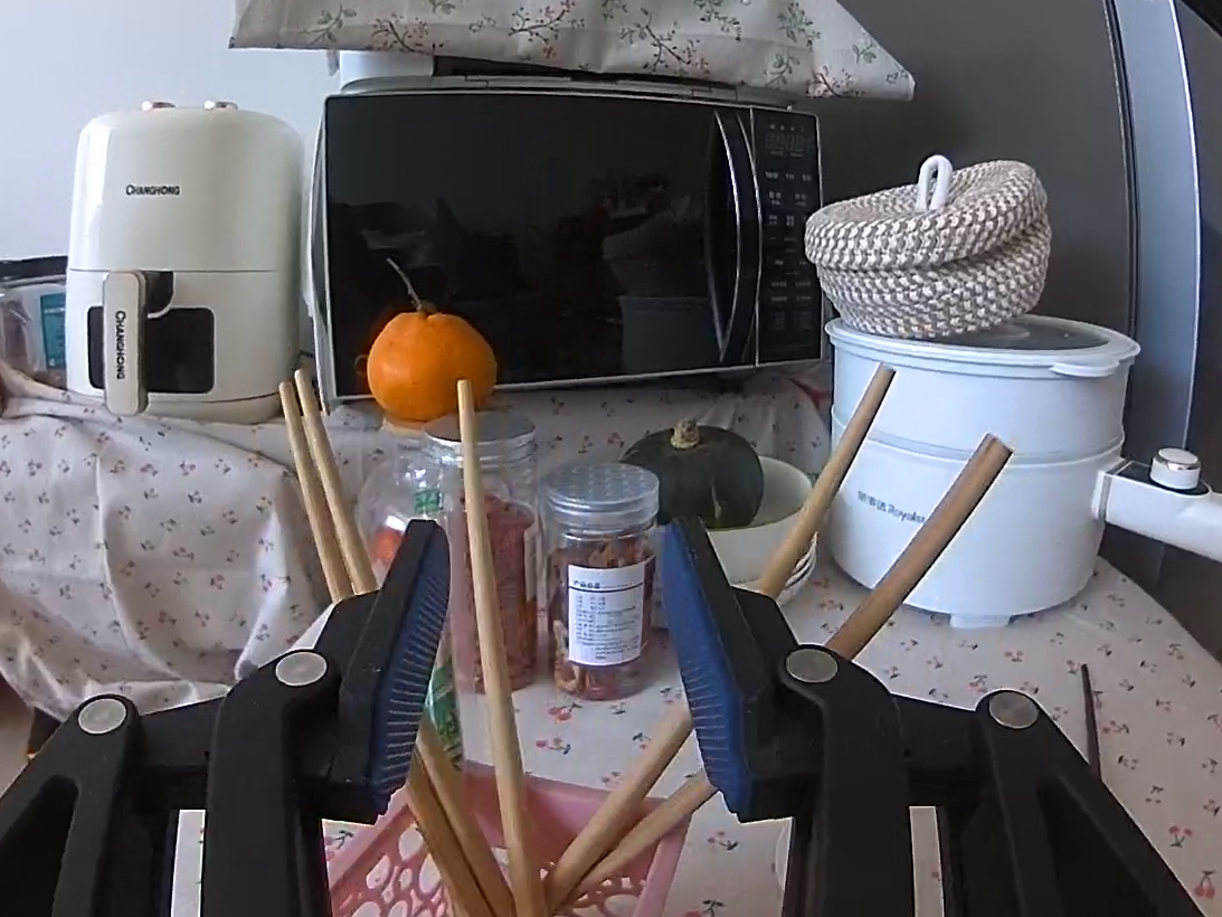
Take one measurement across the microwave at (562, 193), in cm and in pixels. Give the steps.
Physical span ≈ 25.6 cm
Edges: (555, 78), (574, 383)
Apparent span = √((574 - 555)² + (383 - 78)²) = 306 px
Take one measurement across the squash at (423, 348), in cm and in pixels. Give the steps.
Physical span ≈ 7.3 cm
Edges: (379, 404), (452, 314)
Apparent span = √((452 - 379)² + (404 - 314)²) = 116 px
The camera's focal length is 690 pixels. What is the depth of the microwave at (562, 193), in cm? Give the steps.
Distance from the camera = focal length · physical span / apparent span = 690 · 25.6 / 306 = 57.7 cm
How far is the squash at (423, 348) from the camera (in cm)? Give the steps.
Distance from the camera = focal length · physical span / apparent span = 690 · 7.3 / 116 = 43.4 cm
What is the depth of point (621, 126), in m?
0.551
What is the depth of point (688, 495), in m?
0.405
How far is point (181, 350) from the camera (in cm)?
53.3
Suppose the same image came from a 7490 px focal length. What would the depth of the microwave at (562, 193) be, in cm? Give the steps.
Distance from the camera = focal length · physical span / apparent span = 7490 · 25.6 / 306 = 626.6 cm
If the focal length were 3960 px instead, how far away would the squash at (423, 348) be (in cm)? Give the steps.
Distance from the camera = focal length · physical span / apparent span = 3960 · 7.3 / 116 = 249.2 cm
